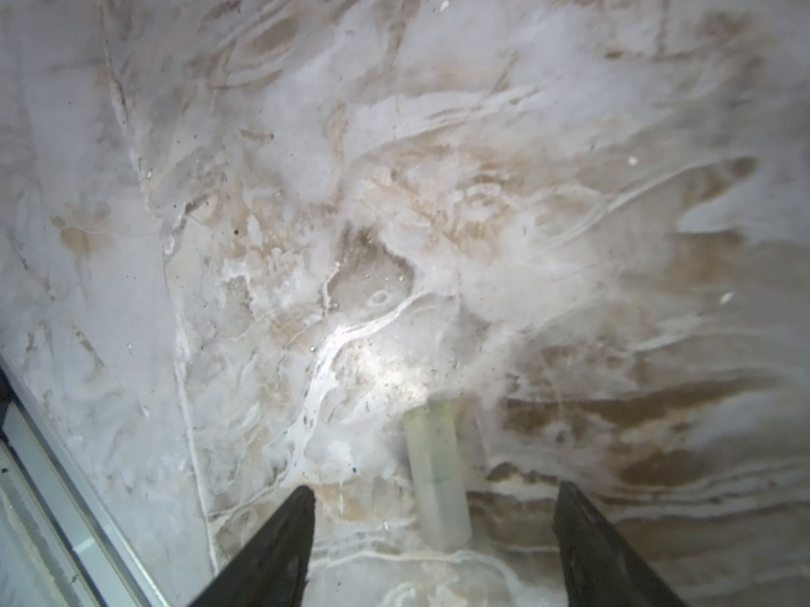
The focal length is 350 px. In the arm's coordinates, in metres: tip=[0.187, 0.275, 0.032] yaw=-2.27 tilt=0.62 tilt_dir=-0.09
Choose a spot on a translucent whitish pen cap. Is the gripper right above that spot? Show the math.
Translucent whitish pen cap: pixel (430, 429)
Spot straight below the gripper: (458, 476)
Error right in the image ≈ -0.010 m
Error up in the image ≈ 0.013 m
Image right, in the arm's axes = (cos(yaw), sin(yaw)) = (cos(-2.27), sin(-2.27)) = (-0.644, -0.765)
Image up, in the arm's axes = (-sin(yaw), cos(yaw)) = (0.765, -0.644)
Move = error right × image right + error up × image up = -0.010 × (-0.644, -0.765) + 0.013 × (0.765, -0.644) = (0.016, -0.001) m
New position = tip + move = (0.187, 0.275) + (0.016, -0.001) = (0.203, 0.274) m
Distance to move = √(0.016² + (-0.001)²) = 0.016 m
Lined up (within 0.02 m)? 0.016 < 0.02, so yes
